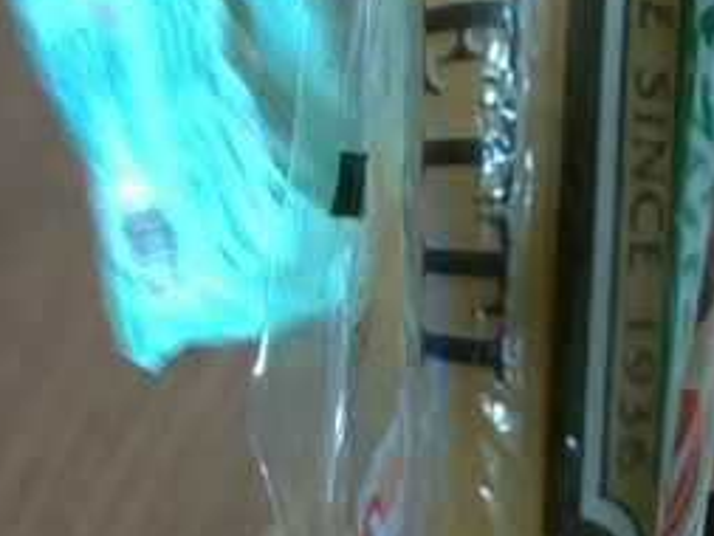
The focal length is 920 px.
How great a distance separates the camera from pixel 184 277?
251mm

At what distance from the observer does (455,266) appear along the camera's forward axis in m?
0.060

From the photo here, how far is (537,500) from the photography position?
2.28 inches

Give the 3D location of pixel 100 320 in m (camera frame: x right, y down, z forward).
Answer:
(-0.069, 0.015, 0.271)

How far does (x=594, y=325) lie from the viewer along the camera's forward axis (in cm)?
5.8

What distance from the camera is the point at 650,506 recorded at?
0.191 ft

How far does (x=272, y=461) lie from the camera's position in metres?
0.251

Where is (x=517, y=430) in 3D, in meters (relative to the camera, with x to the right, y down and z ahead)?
(0.011, 0.011, 0.058)

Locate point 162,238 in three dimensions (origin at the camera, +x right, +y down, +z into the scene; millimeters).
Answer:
(-49, -7, 252)

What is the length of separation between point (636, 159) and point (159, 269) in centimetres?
20.7

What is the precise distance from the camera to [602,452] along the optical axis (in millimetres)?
58

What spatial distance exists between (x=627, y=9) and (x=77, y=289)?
23.6 centimetres

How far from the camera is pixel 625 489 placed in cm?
5.8

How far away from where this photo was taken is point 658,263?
0.190 feet

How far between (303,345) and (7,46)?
12.0cm
